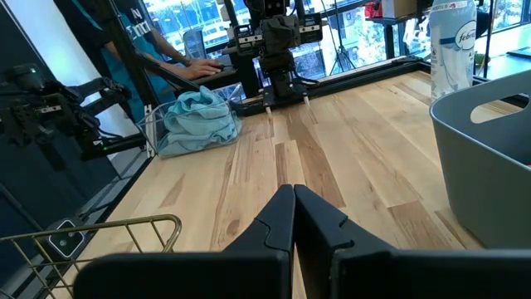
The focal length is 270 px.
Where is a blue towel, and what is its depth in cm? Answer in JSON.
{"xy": [202, 123], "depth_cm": 59.9}
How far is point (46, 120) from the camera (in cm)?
70.8
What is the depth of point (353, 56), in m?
3.616
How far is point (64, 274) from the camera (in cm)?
37.9
